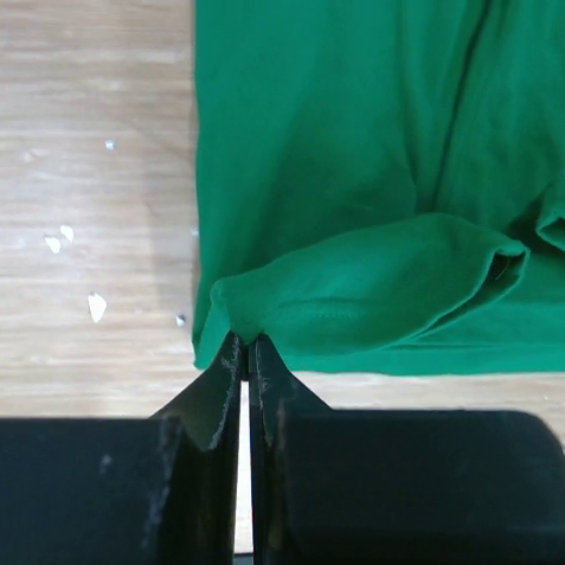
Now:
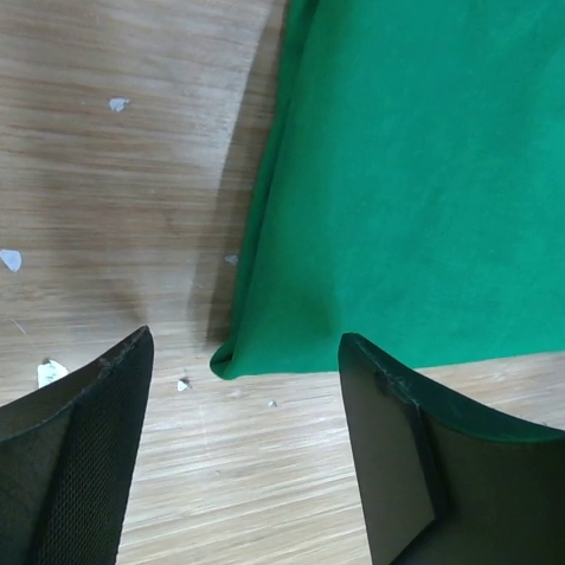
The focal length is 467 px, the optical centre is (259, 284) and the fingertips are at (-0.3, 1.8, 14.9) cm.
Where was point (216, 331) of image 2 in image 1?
[193, 282]
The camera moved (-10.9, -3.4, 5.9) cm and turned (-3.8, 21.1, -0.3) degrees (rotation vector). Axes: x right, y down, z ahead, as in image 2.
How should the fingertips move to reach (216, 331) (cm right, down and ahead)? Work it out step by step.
Same point in image 1: (193, 282)
Lens distortion: small
With the camera's turn undone = (193, 282) rotated by (3.8, -21.1, 0.3) degrees = (-2, 247)
Parallax in x = -2 - 216 = -218 px
Pixels from centre = -2 - 259 = -261 px
Depth = (focal length * move right - pixels from centre * move ahead) / parallax = (467 * (-10.9) - (-261) * 5.9) / (-218) = (-5090.3 - (-1539.9)) / (-218) = -3550.4 / (-218) = 16.3 cm
Right of the camera = (x - centre x) * depth / focal length = (216 - 259) * 16.3 / 467 = -1.5 cm
Down from the camera = (y - centre y) * depth / focal length = (331 - 284) * 16.3 / 467 = 1.6 cm
From the fingertips = (right, down, depth) - fingertips = (-1.5, 1.6, 16.3) - (-0.3, 1.8, 14.9) = (-1.2, -0.2, 1.4) cm
If I closed now, would that point be between the fingertips? maybe
